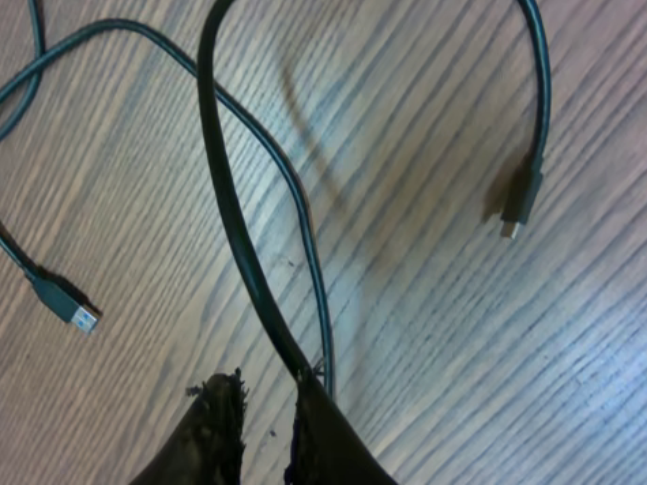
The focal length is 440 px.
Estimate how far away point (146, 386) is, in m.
0.250
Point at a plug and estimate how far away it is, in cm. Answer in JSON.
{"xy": [61, 296], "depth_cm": 24.4}
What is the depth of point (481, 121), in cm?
19.1
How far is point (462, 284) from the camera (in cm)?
20.6
